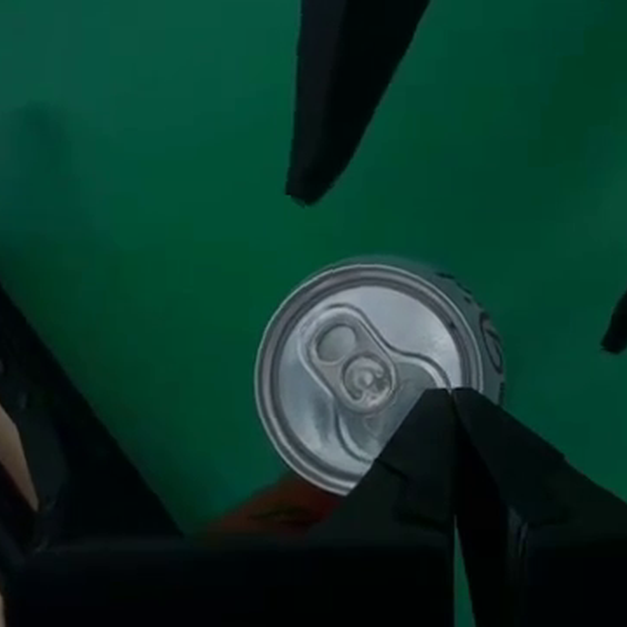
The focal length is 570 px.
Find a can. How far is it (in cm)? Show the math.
Position in the image: (378, 333)
Edges: (264, 422), (474, 298)
Apparent size = sqrt((474 - 264)^2 + (422 - 298)^2) = 244 px
True size ≈ 5.8 cm
Depth = focal length * true size / apparent size = 570 * 5.8 / 244 = 13.5 cm
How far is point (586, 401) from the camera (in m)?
0.24
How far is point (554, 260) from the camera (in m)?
0.25
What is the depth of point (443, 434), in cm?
8.4
